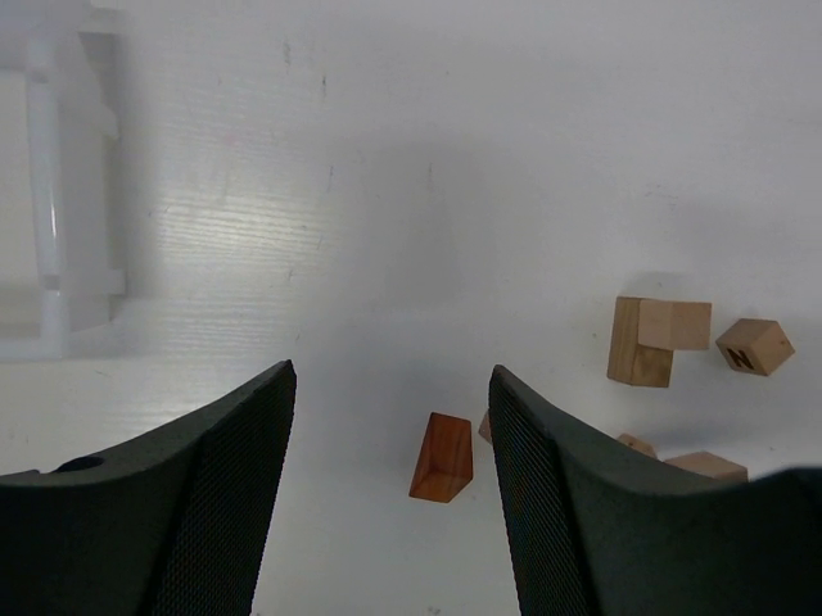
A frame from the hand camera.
is the tan cube at 754,347 more right than the gripper fingers
(1) No
(2) Yes

(2)

How far in front of the tool tip does the tan cube at 754,347 sit along the gripper's pointing direction, ignoring sideways offset?
(1) 2 inches
(2) 5 inches
(3) 3 inches

(2)

